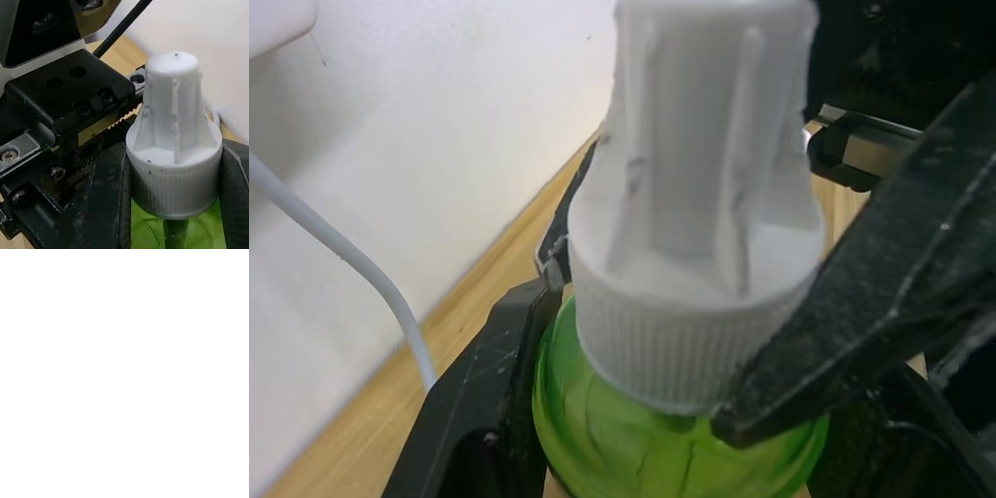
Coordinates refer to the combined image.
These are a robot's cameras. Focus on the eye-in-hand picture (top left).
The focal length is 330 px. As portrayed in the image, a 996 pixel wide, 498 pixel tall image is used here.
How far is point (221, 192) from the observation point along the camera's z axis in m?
0.09

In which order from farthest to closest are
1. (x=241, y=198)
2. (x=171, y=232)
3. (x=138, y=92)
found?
(x=138, y=92)
(x=171, y=232)
(x=241, y=198)

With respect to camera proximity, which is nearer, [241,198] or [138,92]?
[241,198]

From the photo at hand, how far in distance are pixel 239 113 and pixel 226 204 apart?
316mm

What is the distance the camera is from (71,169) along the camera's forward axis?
0.12 metres

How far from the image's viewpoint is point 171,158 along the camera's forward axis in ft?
0.26

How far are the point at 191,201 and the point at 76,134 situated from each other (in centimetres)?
4.7

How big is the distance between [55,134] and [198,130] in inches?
1.89

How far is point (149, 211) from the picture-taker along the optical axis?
88mm

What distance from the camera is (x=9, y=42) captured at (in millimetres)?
97

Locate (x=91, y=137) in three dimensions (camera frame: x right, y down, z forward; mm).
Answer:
(-12, 5, 121)

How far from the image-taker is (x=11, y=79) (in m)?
0.12

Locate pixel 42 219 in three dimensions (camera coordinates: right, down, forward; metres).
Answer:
(-0.027, 0.031, 0.108)

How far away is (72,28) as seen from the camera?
4.61 inches

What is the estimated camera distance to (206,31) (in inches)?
15.33

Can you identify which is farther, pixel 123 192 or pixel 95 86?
pixel 95 86

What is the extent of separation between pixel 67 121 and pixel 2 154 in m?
0.03

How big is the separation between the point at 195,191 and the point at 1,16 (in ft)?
0.22

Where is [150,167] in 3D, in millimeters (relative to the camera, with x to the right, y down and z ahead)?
(7, 11, 80)

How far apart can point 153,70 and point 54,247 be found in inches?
1.73

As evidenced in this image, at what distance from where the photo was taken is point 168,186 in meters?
0.08

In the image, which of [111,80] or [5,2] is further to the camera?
[111,80]

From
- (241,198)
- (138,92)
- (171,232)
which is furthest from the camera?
(138,92)
